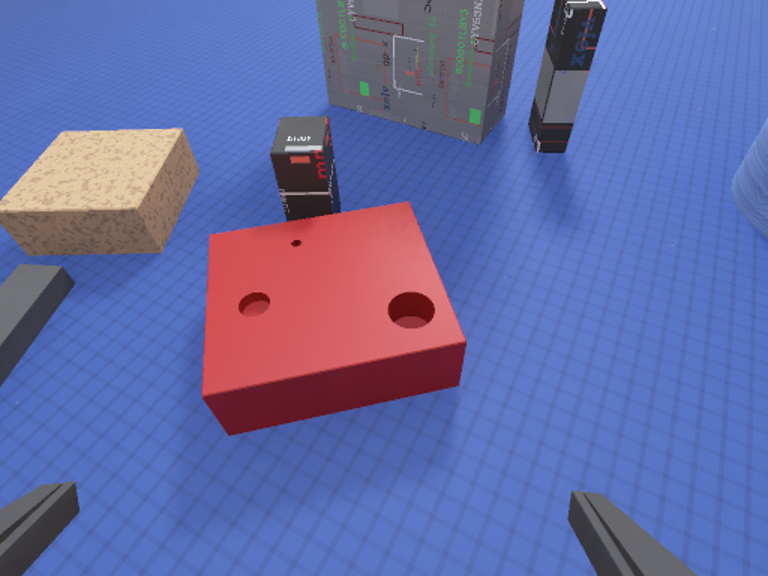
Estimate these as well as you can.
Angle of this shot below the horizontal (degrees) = 49
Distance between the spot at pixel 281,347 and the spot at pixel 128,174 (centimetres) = 17
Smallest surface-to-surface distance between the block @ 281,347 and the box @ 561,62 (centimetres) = 13
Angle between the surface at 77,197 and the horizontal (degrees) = 0
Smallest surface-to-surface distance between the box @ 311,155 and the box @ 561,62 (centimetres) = 15
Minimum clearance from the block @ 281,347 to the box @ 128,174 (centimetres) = 5
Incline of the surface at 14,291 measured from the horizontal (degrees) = 0
